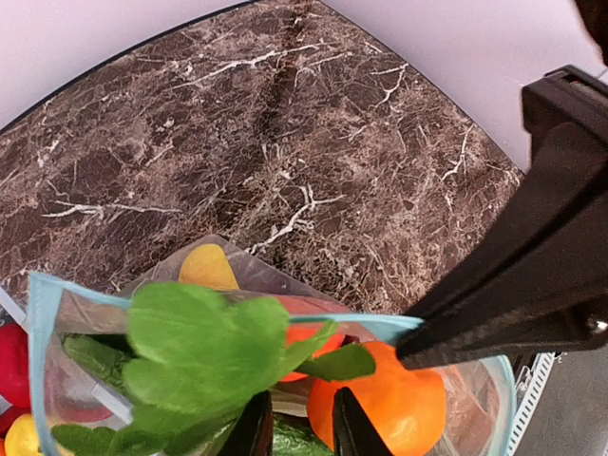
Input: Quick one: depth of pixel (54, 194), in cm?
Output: 30.7 cm.
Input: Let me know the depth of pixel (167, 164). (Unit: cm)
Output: 35.7 cm.
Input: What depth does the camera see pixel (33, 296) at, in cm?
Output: 5.6 cm.
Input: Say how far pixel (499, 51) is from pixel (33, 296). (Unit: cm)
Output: 70.3 cm.
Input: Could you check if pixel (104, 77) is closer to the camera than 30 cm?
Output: Nope.
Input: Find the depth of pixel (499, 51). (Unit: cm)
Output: 47.1 cm.
